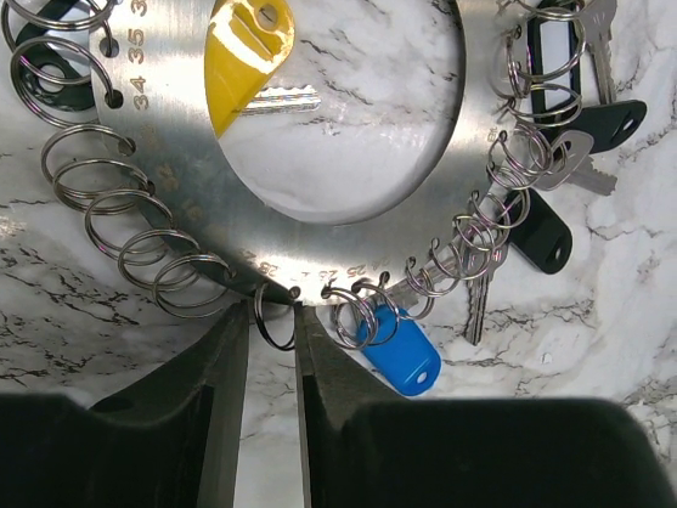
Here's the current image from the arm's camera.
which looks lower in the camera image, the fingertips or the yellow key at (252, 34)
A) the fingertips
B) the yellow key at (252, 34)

A) the fingertips

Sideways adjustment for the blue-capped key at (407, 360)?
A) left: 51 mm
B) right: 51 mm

B) right: 51 mm

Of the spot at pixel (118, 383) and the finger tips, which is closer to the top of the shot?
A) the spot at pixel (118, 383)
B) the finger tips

B) the finger tips

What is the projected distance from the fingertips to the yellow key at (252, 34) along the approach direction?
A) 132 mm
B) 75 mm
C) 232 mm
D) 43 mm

D) 43 mm

